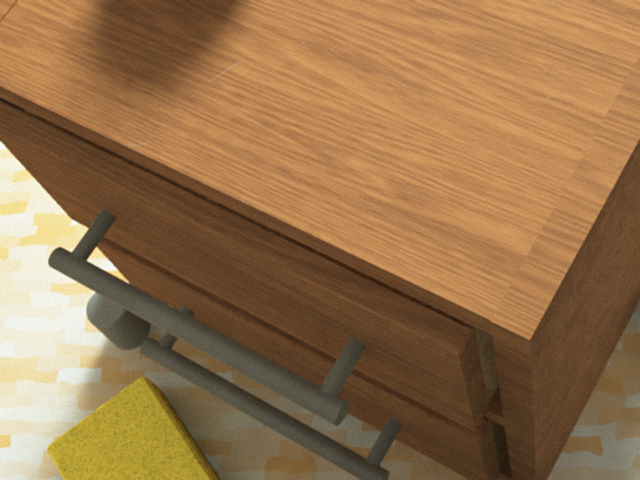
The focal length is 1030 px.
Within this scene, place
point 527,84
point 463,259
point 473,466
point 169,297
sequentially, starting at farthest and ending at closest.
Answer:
point 169,297, point 473,466, point 527,84, point 463,259

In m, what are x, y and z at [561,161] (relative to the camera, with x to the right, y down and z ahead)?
(0.088, -0.029, 0.377)

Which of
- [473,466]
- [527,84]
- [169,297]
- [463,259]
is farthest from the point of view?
[169,297]

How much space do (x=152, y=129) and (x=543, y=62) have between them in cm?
15.7

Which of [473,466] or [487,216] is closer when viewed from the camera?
[487,216]

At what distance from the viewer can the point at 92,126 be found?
1.397 ft

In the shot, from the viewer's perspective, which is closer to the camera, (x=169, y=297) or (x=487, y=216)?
(x=487, y=216)

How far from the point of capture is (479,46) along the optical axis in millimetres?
405

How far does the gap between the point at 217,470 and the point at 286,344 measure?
5.37 inches

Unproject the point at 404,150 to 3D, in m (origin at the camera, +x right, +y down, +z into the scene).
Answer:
(0.032, -0.034, 0.392)

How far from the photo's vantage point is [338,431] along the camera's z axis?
2.028ft

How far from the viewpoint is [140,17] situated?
446 mm

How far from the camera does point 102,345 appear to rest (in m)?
0.67

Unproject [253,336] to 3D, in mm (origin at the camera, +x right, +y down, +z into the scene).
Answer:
(-36, 52, 557)

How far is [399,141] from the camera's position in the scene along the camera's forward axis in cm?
39.4

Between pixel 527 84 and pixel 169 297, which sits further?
pixel 169 297

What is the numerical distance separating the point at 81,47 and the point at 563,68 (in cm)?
20.3

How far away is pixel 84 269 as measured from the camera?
47.1 cm

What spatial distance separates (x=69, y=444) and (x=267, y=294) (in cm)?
22.9

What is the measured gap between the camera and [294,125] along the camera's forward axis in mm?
406

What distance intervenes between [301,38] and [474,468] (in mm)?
247

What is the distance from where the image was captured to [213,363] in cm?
65.3

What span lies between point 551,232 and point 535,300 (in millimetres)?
26
